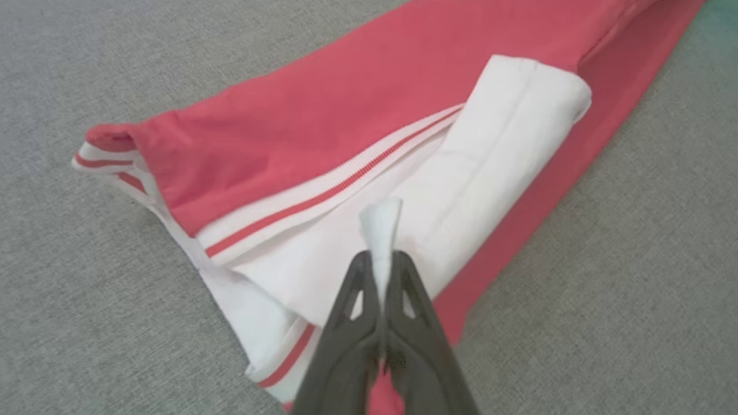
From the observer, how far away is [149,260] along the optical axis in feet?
0.57

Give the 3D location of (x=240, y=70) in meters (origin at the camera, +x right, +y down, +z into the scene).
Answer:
(-0.068, -0.072, 0.230)

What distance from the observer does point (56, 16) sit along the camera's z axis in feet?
0.82

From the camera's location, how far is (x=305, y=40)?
246mm

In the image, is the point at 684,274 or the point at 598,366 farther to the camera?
the point at 684,274

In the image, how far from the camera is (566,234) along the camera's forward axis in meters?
0.20

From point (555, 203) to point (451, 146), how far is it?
0.315 feet

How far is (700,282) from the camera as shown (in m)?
0.21

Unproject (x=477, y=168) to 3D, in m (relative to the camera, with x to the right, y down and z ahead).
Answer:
(0.033, -0.012, 0.130)

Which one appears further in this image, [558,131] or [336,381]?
[558,131]

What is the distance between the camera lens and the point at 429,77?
0.667 ft

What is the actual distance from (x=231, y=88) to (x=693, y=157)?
0.26 meters

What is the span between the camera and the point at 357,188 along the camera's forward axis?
0.17 meters

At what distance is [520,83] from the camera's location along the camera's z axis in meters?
0.15

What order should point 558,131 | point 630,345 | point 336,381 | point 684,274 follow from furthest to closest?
point 684,274, point 630,345, point 558,131, point 336,381

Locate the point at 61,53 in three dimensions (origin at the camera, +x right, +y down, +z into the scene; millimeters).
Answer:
(-164, -82, 230)

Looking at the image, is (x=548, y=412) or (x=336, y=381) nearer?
(x=336, y=381)

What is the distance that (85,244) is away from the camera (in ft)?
0.57

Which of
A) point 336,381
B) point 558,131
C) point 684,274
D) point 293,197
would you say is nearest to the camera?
point 336,381

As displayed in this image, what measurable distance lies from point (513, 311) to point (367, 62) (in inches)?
5.20

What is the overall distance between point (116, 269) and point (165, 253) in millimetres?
19

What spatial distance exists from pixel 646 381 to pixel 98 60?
0.31 m

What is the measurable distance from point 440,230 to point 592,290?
4.75 inches
